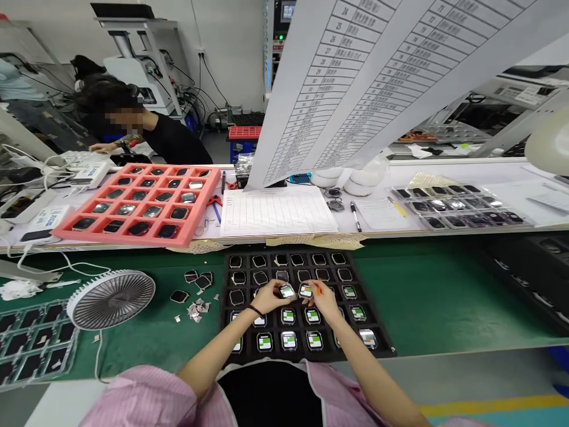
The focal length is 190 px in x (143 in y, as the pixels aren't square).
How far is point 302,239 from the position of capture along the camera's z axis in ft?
1.657

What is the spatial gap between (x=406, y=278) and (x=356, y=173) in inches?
18.77

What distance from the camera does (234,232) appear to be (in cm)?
46.6

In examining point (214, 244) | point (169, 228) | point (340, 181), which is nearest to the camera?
point (169, 228)

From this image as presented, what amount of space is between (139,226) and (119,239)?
0.055 meters

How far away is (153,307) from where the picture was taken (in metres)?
0.522

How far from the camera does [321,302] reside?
0.450m

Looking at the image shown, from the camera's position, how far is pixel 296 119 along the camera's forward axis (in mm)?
144

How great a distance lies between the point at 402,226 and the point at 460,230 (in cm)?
15.6

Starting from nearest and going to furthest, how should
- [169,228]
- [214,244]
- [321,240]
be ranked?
[169,228]
[214,244]
[321,240]

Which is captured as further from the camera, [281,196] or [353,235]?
[281,196]

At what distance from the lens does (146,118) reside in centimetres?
90.0

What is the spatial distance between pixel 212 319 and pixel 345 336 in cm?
36.5

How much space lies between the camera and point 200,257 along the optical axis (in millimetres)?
685

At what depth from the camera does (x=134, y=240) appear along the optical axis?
1.298 ft

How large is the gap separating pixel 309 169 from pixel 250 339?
55.9 centimetres

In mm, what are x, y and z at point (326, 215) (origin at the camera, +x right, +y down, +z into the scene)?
(113, 7, 536)

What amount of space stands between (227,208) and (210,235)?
0.116 meters

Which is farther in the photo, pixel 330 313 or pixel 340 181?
pixel 340 181

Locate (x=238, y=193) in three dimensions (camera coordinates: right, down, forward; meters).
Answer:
(-0.142, -0.081, 0.565)

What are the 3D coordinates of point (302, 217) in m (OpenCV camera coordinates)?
(0.045, 0.016, 0.517)

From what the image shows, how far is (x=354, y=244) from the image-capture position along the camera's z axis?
57.2 cm

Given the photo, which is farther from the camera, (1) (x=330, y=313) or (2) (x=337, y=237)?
(2) (x=337, y=237)
